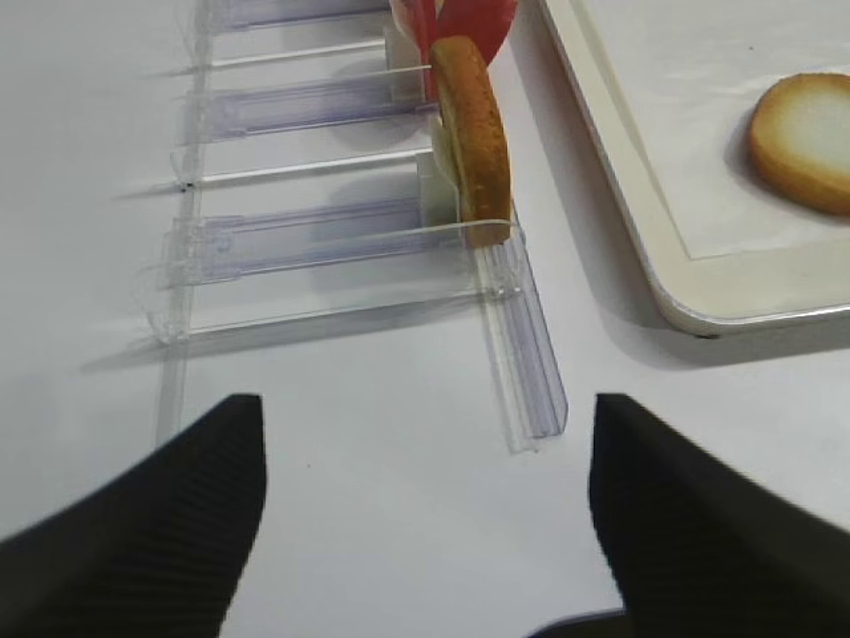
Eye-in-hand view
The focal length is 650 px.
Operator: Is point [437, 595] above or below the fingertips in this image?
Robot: below
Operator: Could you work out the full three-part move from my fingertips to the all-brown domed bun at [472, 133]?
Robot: 0.8 inches right, 1.2 inches up, 6.8 inches forward
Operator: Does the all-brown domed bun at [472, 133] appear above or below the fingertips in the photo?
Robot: above
